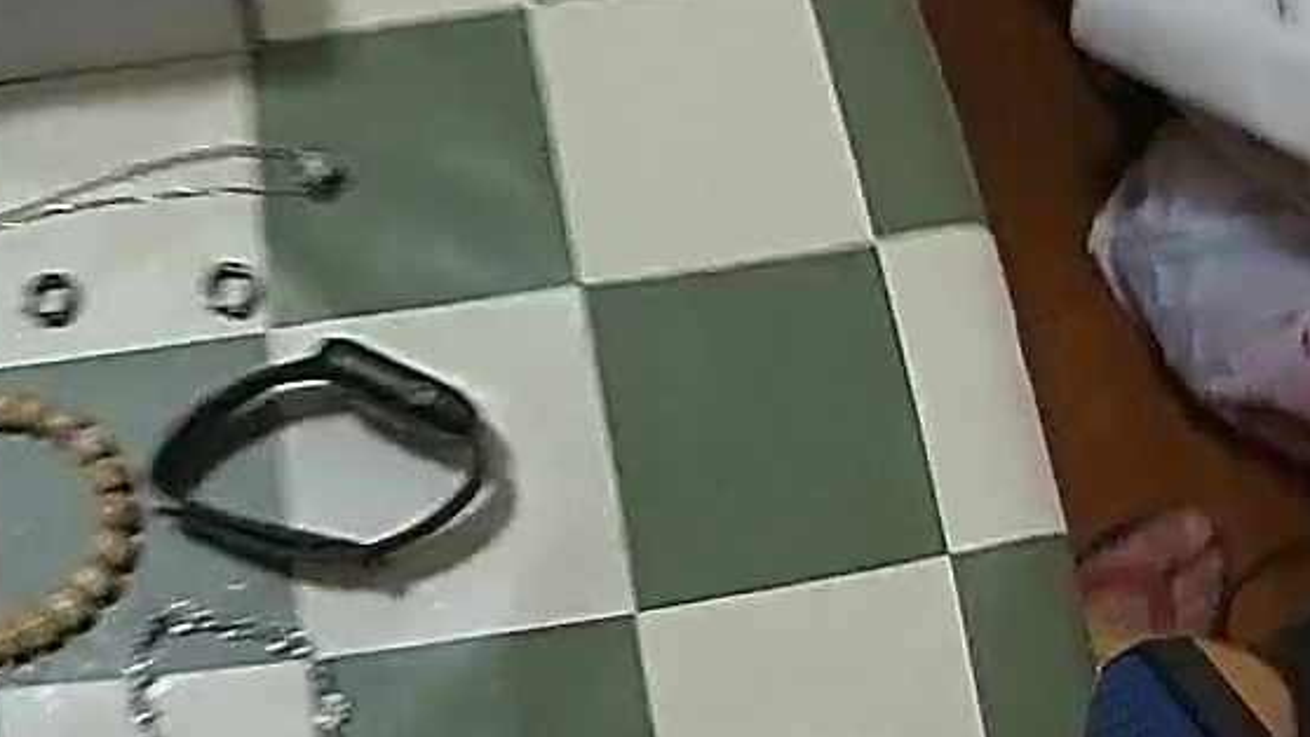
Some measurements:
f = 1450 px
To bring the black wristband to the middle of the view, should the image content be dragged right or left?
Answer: right
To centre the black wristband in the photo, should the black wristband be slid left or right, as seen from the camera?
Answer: right
